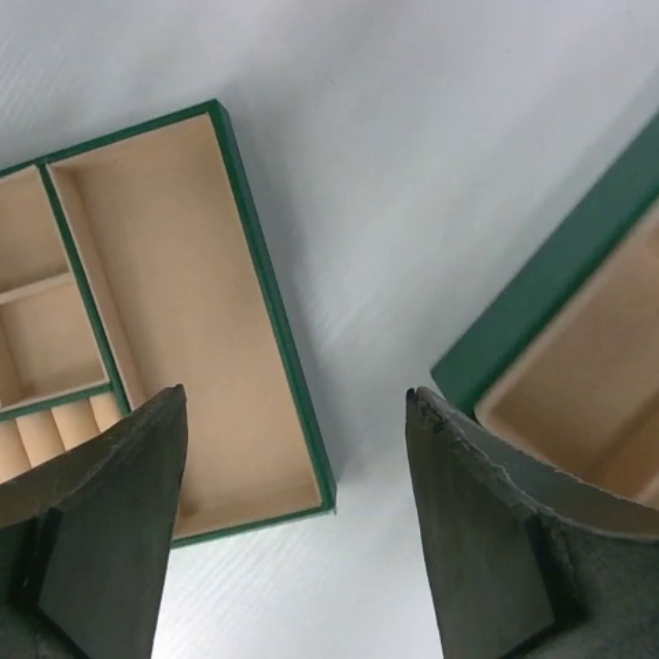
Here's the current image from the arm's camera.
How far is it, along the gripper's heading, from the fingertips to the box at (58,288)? 8.6 centimeters forward.
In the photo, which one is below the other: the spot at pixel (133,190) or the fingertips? The fingertips appear below the spot at pixel (133,190) in the photo.
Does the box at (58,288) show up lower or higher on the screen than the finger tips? The box at (58,288) is higher in the camera image.
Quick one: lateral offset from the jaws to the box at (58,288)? 9.8 centimeters to the left or so.
